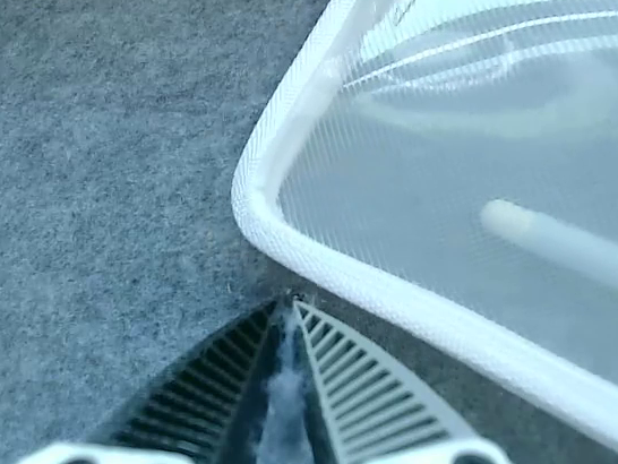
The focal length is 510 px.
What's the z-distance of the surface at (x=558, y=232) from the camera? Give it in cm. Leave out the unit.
14.6
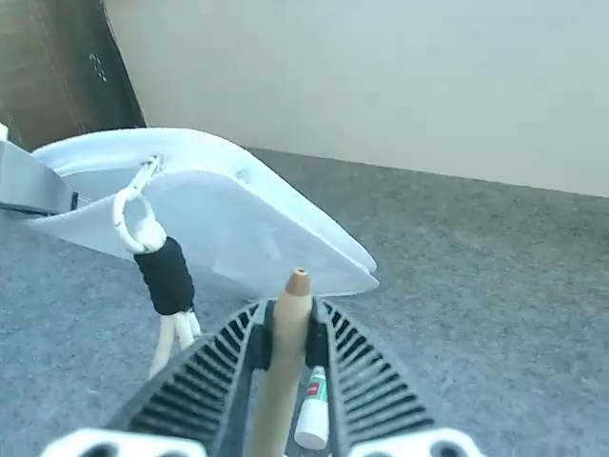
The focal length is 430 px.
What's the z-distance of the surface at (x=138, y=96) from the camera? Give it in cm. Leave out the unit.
77.5
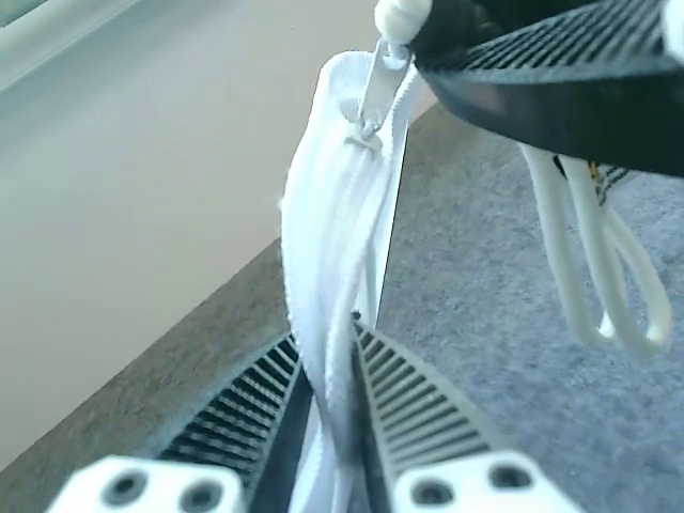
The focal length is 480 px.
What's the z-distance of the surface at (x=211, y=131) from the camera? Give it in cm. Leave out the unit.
59.3
